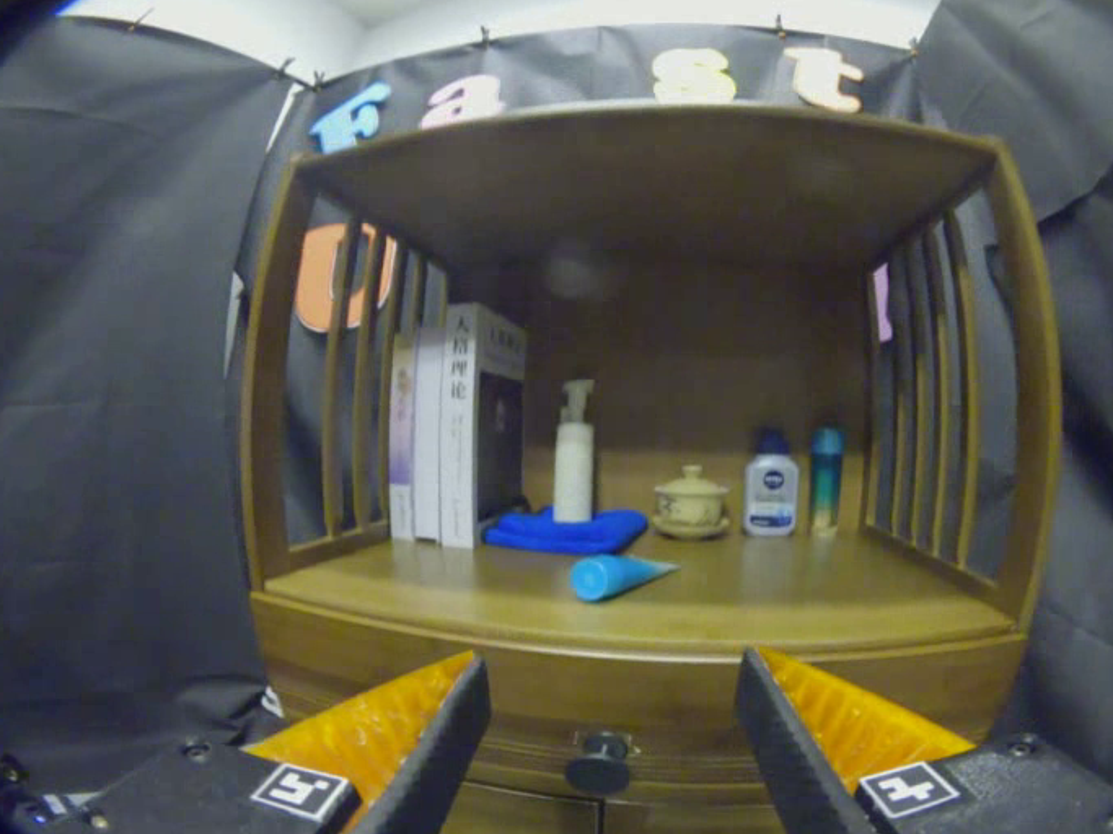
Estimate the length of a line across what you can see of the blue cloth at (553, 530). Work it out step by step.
Physical size ≈ 15.7 cm
Edge pixels: (488, 528), (641, 534)
Apparent size = √((641 − 488)² + (534 − 528)²) = 153 px
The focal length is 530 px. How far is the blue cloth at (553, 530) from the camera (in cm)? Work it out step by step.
Distance = focal length × physical size ÷ apparent size = 530 × 15.7 ÷ 153 = 54.4 cm
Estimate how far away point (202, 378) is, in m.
0.913
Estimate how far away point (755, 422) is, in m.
0.618
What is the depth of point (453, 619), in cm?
31.1
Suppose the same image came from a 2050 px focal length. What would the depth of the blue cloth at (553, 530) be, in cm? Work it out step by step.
Distance = focal length × physical size ÷ apparent size = 2050 × 15.7 ÷ 153 = 210.4 cm
